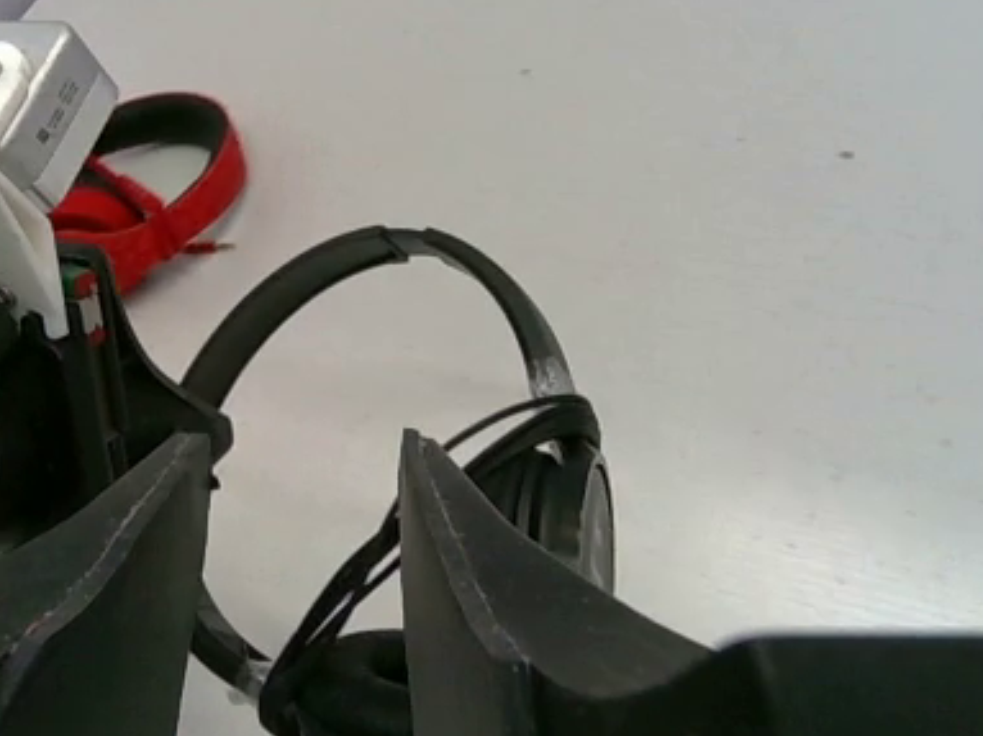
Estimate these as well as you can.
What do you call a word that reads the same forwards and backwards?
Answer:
A palindrome
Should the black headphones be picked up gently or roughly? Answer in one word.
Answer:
Gently
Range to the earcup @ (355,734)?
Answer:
25.7 cm
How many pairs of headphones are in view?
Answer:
There are two pairs of headphones in view.
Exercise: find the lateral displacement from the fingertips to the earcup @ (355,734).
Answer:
right 1.0 cm
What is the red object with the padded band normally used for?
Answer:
It is normally worn over the ears to listen to audio.
